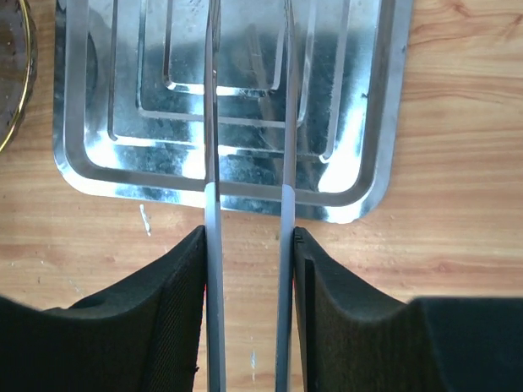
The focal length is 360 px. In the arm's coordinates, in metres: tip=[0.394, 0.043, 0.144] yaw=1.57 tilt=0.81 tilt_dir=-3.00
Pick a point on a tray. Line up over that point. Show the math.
Tray: pixel (385, 115)
Where the gripper would land: (282, 205)
Error right in the picture: about 0.071 m
Error up in the picture: about 0.064 m
Picture right, in the arm's axes = (cos(yaw), sin(yaw)) = (cos(1.57), sin(1.57)) = (0.001, 1.000)
Picture up, in the arm's axes = (-sin(yaw), cos(yaw)) = (-1.000, 0.001)
Move = error right * picture right + error up * picture up = 0.071 * (0.001, 1.000) + 0.064 * (-1.000, 0.001) = (-0.064, 0.071) m
Goal = tip + move = (0.394, 0.043) + (-0.064, 0.071) = (0.330, 0.114) m
Distance to move = sqrt((-0.064)^2 + 0.071^2) = 0.096 m
Lined up before moving (within 0.02 m)? 0.096 >= 0.02, so no
